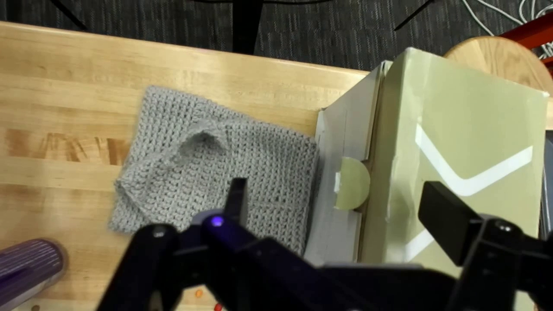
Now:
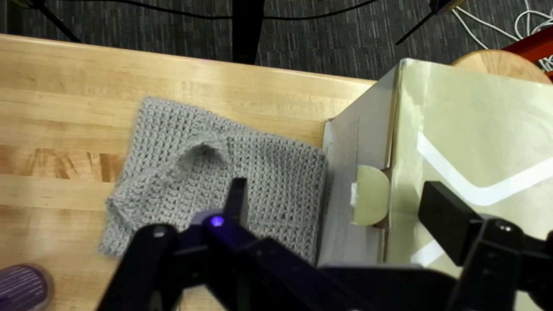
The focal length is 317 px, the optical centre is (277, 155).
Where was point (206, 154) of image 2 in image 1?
[206, 141]
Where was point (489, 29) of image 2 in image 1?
[493, 11]
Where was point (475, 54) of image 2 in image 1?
[473, 40]
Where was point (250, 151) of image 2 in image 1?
[247, 138]
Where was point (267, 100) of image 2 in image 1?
[264, 89]
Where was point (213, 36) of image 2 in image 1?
[213, 16]
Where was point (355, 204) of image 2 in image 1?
[338, 191]
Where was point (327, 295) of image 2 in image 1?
on the gripper
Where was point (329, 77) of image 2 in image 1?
[324, 67]
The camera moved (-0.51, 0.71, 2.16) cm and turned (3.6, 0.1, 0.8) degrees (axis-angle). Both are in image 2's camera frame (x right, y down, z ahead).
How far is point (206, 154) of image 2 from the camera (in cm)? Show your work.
Match in image 1: (206, 141)
Lens distortion: small
With the camera's turn undone = (206, 141) rotated by (-3.6, -0.1, -0.8) degrees = (205, 162)
Shift in y = 162 - 154 = 8 px, too small to triangulate
Depth ≈ 27.7 cm
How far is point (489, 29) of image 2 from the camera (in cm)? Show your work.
Match in image 1: (493, 11)
Lens distortion: small
With the camera's turn undone = (493, 11) rotated by (-3.6, -0.1, -0.8) degrees = (485, 32)
Shift in x = 485 - 489 = -4 px, too small to triangulate
Depth ≈ 148.0 cm
